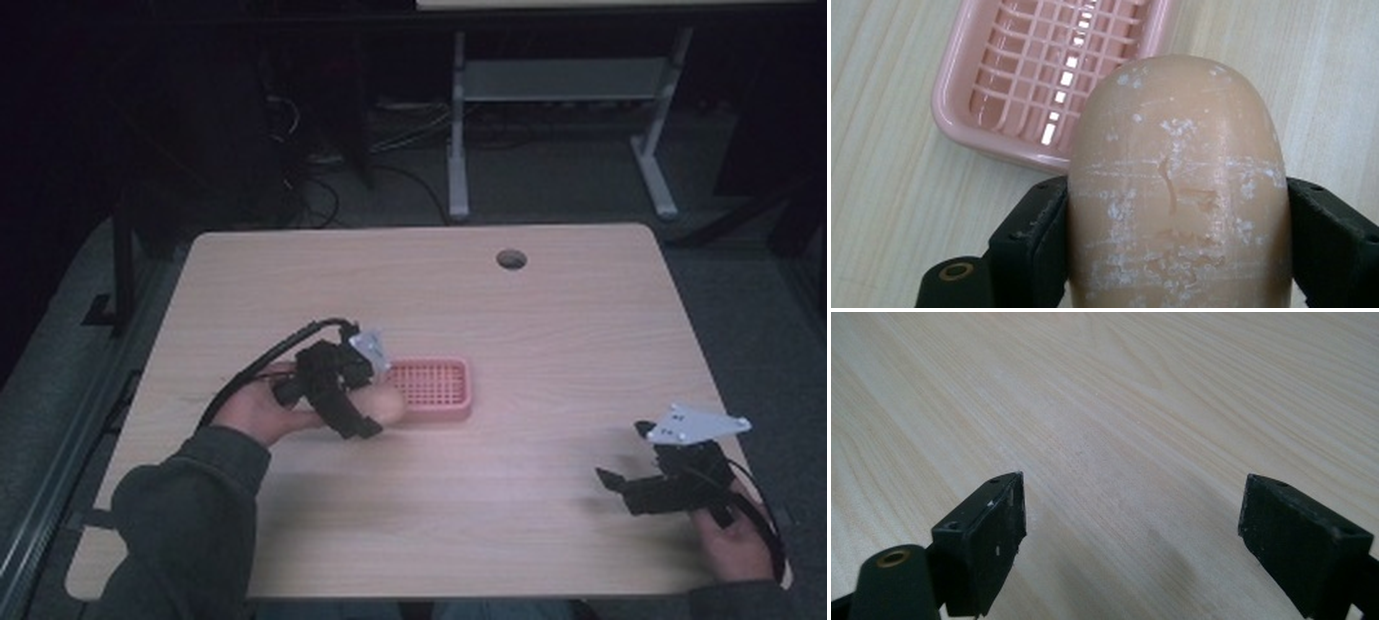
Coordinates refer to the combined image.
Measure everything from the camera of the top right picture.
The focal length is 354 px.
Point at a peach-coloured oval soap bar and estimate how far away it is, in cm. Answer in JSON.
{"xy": [1177, 220], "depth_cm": 7.3}
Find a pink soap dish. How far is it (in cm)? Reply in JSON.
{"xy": [1045, 69], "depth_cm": 16.3}
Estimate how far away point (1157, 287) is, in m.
0.072
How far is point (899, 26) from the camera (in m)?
0.180
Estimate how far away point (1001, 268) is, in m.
0.066
